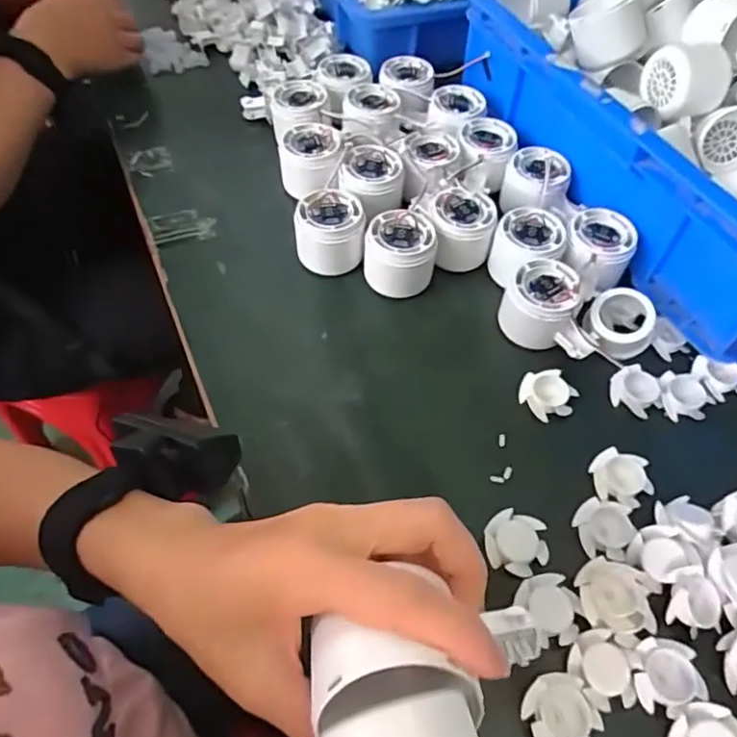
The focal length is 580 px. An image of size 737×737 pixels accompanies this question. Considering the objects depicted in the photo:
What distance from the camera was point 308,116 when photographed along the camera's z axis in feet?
1.836

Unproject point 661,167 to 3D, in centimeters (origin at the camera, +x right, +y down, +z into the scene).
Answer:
(22.6, -15.4, 44.1)

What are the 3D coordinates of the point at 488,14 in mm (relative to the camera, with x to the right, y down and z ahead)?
(116, -342, 558)

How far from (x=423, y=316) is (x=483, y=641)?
1.037 feet

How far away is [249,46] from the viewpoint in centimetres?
66.7

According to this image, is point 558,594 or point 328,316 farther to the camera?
point 328,316

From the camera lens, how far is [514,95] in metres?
0.571

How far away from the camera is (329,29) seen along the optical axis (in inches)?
27.33

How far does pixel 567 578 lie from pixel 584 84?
14.86 inches

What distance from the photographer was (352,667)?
19.2 centimetres

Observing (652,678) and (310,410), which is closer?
(652,678)

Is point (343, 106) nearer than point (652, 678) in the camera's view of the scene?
No

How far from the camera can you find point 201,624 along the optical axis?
0.743 feet

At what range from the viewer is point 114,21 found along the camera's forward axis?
59.0cm

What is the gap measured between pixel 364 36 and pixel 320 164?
0.223m

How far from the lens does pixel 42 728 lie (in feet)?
0.717

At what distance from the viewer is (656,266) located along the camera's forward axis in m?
0.482

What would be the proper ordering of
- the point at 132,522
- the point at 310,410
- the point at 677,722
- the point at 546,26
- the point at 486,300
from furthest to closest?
the point at 546,26 → the point at 486,300 → the point at 310,410 → the point at 677,722 → the point at 132,522

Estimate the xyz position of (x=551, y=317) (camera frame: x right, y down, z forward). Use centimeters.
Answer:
(13.9, -3.9, 43.8)

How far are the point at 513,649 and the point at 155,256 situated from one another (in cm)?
42.3

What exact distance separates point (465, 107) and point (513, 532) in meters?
0.419

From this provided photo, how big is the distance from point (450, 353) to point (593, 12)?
12.84 inches

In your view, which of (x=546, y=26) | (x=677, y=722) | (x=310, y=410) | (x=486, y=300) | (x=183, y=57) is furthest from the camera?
(x=183, y=57)
